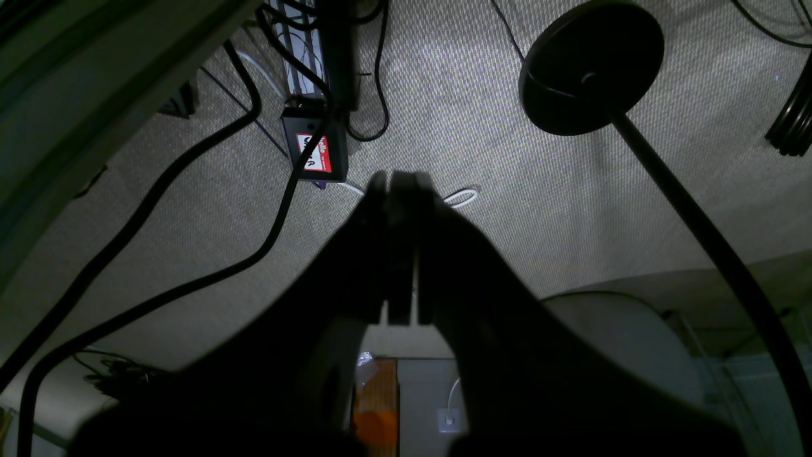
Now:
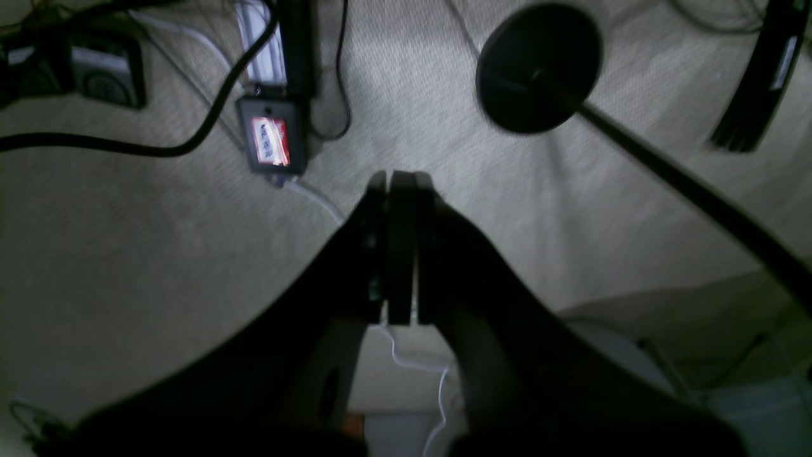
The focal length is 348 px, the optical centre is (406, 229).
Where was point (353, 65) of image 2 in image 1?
[391, 69]
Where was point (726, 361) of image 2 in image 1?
[750, 330]
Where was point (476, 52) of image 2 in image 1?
[521, 54]
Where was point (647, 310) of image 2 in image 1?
[676, 286]
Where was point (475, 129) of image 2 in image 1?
[516, 127]
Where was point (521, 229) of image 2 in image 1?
[554, 216]
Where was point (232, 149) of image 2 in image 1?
[275, 150]
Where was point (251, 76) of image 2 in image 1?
[293, 91]
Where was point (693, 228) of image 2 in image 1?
[737, 216]
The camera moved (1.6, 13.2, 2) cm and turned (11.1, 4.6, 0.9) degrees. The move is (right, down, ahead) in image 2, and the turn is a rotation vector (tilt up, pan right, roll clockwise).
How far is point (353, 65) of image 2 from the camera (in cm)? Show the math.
Match in image 1: (391, 69)
Lens distortion: small
With the camera's turn undone = (391, 69) rotated by (-11.1, -4.6, -0.9) degrees = (363, 145)
Disparity in y = 145 − 65 = 80 px
Pixels from centre = 145 − 229 = -84 px
Depth = (focal length × move down − pixels from centre × move ahead) ÷ disparity = (348 × 13.2 − (-84) × 2) ÷ 80 = (4593.6 − (-168)) ÷ 80 = 4761.6 ÷ 80 = 59.5 cm
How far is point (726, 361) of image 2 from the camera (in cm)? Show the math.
Match in image 1: (750, 330)
Lens distortion: small
With the camera's turn undone = (750, 330) rotated by (-11.1, -4.6, -0.9) degrees = (723, 392)
Disparity in y = 392 − 361 = 31 px
Pixels from centre = 392 − 229 = 163 px
Depth = (focal length × move down − pixels from centre × move ahead) ÷ disparity = (348 × 13.2 − 163 × 2) ÷ 31 = (4593.6 − 326) ÷ 31 = 4267.6 ÷ 31 = 137.7 cm
